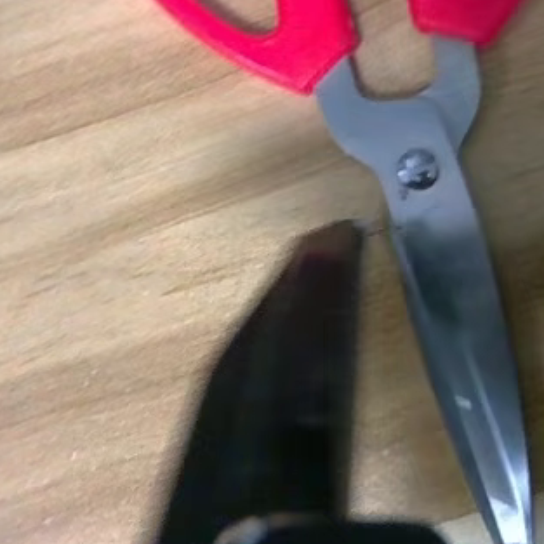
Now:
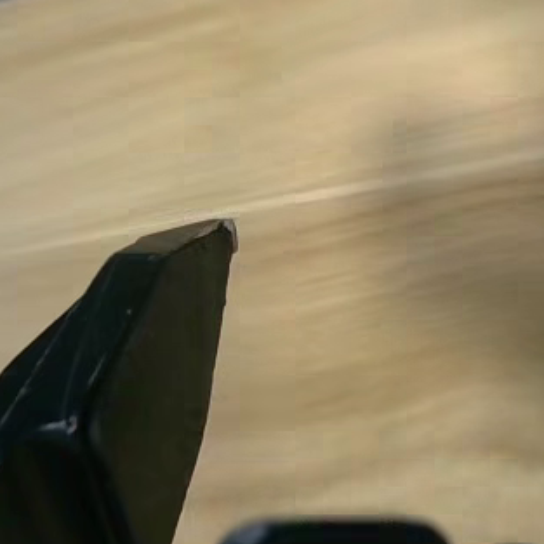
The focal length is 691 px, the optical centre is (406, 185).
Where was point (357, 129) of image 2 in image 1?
out of view
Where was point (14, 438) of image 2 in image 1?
on the gripper
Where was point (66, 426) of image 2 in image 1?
on the gripper
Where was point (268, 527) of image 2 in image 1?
on the gripper
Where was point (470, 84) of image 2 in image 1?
out of view
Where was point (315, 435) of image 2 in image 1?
out of view
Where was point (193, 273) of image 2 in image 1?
on the gripper
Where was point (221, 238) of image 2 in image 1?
on the gripper
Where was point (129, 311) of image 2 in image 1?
on the gripper
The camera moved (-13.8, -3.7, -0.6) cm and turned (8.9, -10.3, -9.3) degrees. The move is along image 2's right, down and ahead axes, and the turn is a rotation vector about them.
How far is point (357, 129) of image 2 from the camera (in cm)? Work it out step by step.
Same point in image 1: out of view, so can't triangulate
Depth by eye ≈ 19.2 cm
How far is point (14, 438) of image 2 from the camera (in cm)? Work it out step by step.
Same point in image 1: it moves with the camera, so can't triangulate
Depth by eye ≈ 5.9 cm
